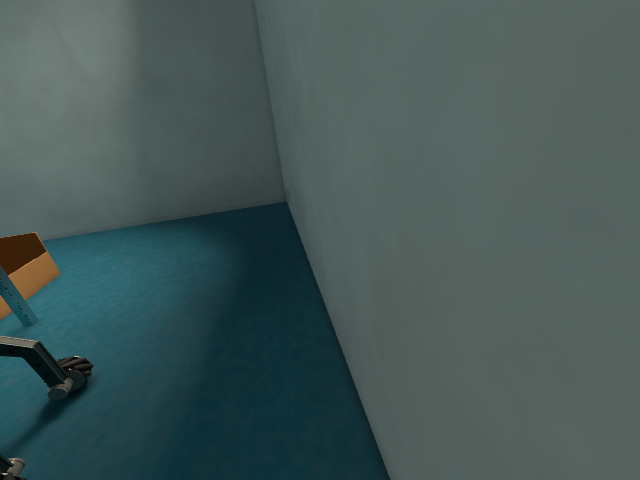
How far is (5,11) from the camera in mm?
2198

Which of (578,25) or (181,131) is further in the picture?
(181,131)

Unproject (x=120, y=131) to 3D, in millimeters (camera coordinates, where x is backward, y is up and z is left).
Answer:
(-2680, 1077, 1980)

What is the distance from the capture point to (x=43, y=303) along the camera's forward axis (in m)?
1.76

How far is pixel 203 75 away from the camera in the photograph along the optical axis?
2641mm

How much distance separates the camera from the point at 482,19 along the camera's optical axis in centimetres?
20.3

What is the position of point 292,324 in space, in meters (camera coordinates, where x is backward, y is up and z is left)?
(-1.340, -0.419, 0.137)

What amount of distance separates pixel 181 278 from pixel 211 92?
1.94m

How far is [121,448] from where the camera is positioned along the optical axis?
0.89m

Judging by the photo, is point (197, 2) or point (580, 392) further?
point (197, 2)

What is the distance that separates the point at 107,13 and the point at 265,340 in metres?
3.08

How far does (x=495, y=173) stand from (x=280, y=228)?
2.36 metres

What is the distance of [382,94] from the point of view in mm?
381

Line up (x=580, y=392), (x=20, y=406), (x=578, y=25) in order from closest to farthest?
(x=578, y=25)
(x=580, y=392)
(x=20, y=406)

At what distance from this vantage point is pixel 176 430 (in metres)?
0.93

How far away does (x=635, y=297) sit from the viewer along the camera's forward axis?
14.4 cm

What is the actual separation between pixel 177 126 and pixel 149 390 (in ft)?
8.39

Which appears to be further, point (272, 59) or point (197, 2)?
point (197, 2)

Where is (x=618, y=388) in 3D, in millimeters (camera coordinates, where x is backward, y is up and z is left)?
(-159, -88, -176)

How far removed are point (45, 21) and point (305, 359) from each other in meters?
3.43

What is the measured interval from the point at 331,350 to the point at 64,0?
3.46 m

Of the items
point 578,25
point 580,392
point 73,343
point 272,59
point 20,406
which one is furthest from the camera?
point 272,59

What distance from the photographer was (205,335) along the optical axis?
133.4 centimetres
